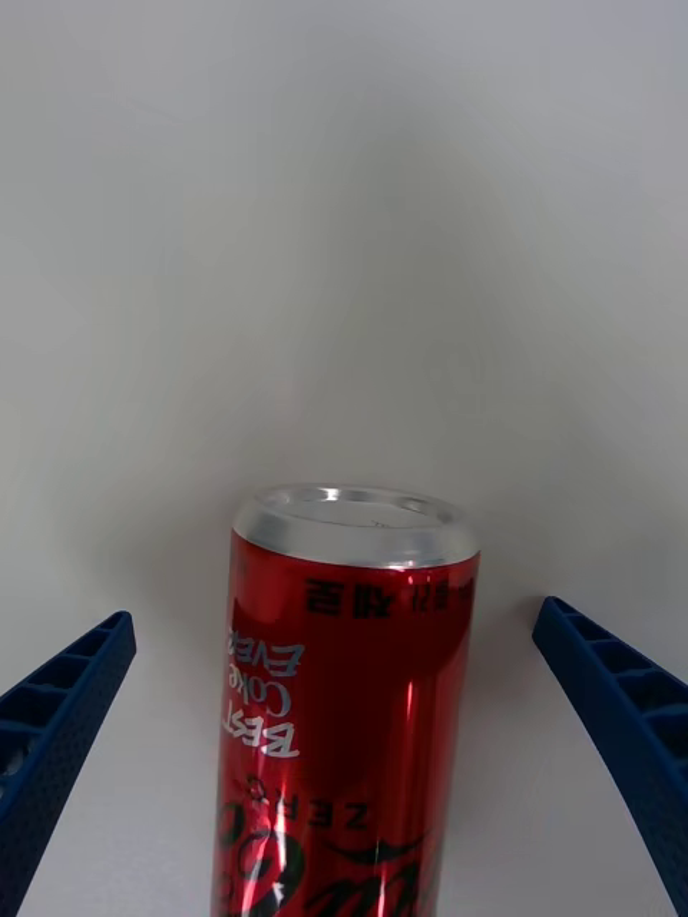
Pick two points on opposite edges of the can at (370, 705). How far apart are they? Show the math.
Actual size ≈ 4.8 cm
Edges: (223, 697), (458, 710)
Apparent size = √((458 - 223)² + (710 - 697)²) = 235 px
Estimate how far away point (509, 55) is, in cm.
12.8
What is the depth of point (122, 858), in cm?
17.7
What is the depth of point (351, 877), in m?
0.10
